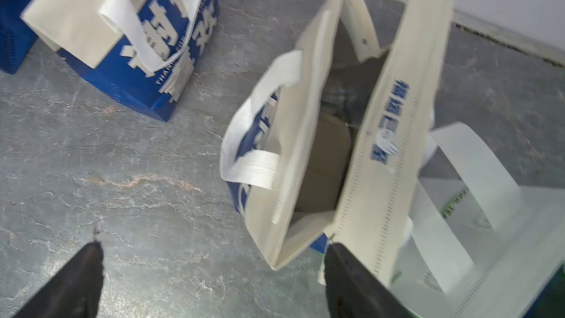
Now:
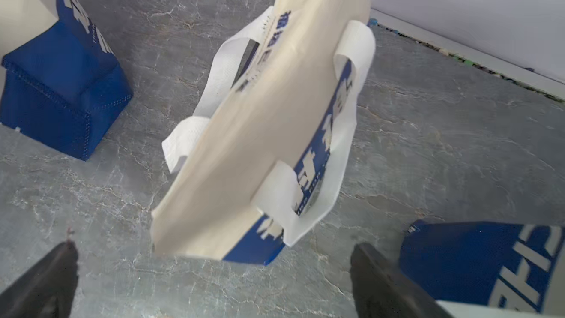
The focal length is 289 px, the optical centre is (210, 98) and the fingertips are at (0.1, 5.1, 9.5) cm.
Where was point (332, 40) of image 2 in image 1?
out of view
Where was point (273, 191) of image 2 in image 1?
[110, 4]
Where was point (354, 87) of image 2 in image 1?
out of view
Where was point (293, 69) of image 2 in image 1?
out of view
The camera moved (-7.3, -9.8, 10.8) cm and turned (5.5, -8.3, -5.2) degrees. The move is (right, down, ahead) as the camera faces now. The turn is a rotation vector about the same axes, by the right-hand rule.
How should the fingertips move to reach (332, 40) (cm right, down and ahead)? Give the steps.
In image 1: out of view, so can't triangulate
Depth by eye ≈ 15.7 cm
Right of the camera ≈ 6.6 cm
Down from the camera ≈ -2.9 cm
Offset = (right, down, depth) - fingertips = (6.6, -2.9, 15.7) - (0.1, 5.1, 9.5) = (6.5, -8.0, 6.2) cm
If I closed now, would that point be between the fingertips? no
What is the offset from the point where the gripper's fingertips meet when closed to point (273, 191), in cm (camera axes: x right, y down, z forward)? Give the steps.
In image 1: (110, 4)
Lens distortion: small, but non-square pixels can throw off triangulation
Depth by eye ≈ 14.6 cm
Right of the camera ≈ 3.2 cm
Down from the camera ≈ 4.4 cm
Offset = (right, down, depth) - fingertips = (3.2, 4.4, 14.6) - (0.1, 5.1, 9.5) = (3.1, -0.7, 5.1) cm
If I closed now, would that point be between the fingertips? no
